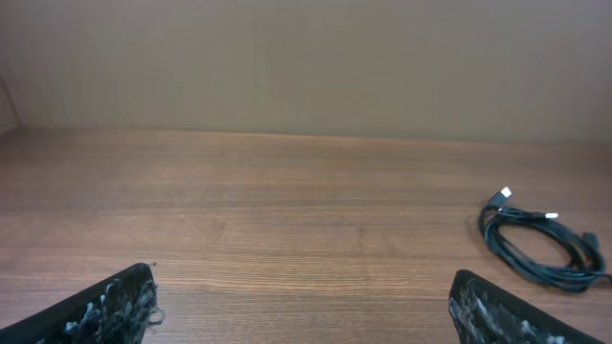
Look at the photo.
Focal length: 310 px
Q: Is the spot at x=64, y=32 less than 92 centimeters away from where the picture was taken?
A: Yes
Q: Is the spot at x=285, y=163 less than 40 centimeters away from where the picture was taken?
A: No
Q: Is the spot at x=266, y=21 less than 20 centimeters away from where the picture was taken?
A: No
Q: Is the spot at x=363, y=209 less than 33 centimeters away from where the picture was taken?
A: No
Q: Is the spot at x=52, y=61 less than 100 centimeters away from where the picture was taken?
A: Yes
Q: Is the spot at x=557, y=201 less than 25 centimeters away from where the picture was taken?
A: No
